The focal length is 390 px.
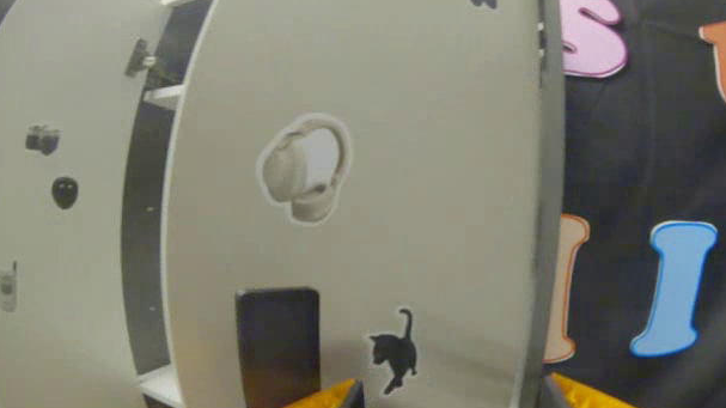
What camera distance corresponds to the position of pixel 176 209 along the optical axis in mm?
126

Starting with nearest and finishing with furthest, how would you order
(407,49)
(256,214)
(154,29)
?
1. (256,214)
2. (407,49)
3. (154,29)

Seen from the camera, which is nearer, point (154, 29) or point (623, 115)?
point (154, 29)

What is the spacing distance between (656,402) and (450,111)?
0.814 meters

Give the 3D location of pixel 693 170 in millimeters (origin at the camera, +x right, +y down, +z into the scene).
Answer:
(602, -84, 512)

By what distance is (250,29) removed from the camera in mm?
140

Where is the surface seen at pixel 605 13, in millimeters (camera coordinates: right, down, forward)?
(453, -451, 563)

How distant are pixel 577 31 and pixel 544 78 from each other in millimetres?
475

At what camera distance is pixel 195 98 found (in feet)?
0.424

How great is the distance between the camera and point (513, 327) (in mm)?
263

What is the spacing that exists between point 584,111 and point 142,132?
27.85 inches

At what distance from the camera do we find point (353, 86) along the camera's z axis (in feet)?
0.579

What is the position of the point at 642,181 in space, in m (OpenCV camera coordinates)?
(0.491, -0.054, 0.546)

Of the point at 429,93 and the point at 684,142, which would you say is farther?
the point at 684,142

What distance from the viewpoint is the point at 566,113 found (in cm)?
58.9

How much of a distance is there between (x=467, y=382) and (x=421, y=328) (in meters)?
0.075

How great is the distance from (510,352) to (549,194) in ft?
0.479

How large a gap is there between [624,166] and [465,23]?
518 millimetres

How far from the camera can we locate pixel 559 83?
0.892ft

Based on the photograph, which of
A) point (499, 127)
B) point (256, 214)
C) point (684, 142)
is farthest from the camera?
point (684, 142)

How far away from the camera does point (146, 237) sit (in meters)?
0.488

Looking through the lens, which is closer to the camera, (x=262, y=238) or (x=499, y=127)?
(x=262, y=238)

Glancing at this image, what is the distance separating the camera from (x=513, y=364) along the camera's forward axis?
0.266 m
